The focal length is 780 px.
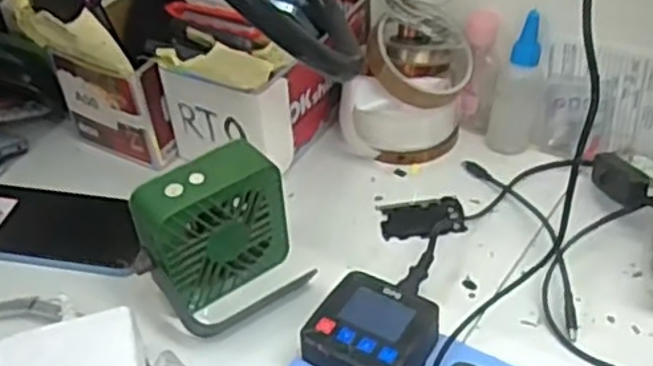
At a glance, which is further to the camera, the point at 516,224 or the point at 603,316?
the point at 516,224

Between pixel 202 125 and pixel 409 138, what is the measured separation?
168mm

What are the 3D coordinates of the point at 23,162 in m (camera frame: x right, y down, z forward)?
(-0.267, -0.016, 0.695)

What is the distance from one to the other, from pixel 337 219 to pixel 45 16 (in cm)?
25.7

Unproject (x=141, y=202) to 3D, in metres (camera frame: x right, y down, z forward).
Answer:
(-0.118, 0.013, 0.500)

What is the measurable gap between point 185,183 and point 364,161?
201 millimetres

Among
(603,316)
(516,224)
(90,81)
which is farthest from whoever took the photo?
(90,81)

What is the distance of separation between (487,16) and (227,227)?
272 millimetres

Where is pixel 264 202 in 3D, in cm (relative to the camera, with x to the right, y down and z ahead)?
(-4.2, 1.4, 53.8)

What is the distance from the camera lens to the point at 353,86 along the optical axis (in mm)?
643

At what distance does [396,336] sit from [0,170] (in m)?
0.398

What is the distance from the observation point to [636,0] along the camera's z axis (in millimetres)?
580

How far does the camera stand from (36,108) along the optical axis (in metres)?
0.691

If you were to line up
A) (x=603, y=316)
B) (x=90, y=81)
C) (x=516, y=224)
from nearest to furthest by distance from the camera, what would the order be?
(x=603, y=316) → (x=516, y=224) → (x=90, y=81)

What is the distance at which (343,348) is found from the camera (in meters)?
0.466

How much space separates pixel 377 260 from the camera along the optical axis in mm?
573

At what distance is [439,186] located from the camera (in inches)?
24.97

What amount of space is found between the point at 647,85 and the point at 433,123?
16.3cm

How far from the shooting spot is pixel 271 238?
1.829 feet

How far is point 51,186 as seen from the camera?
0.706m

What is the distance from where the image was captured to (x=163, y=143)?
0.661 metres

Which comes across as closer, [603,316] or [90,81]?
[603,316]
